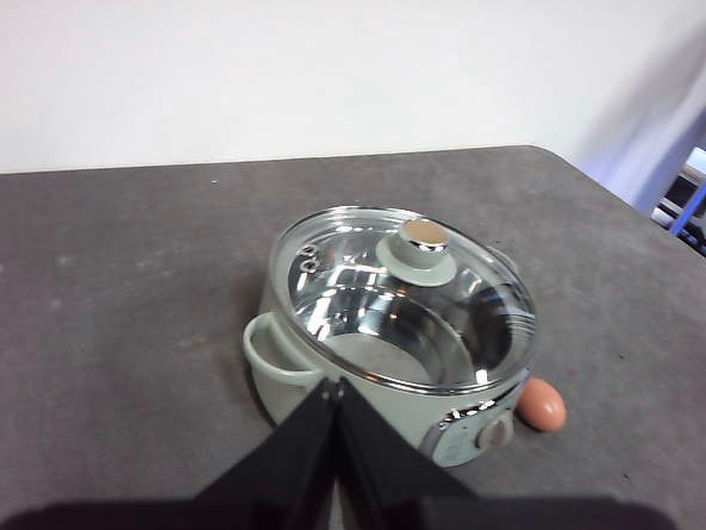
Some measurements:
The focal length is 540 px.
Input: Find the left/right offset of the lid at (403, 299) relative to the tips of the gripper. Answer in m.
Output: 0.073 meters right.
Input: What is the projected distance from the fingertips to the lid at (403, 299) along the approach direction in m?
Output: 0.414 meters.
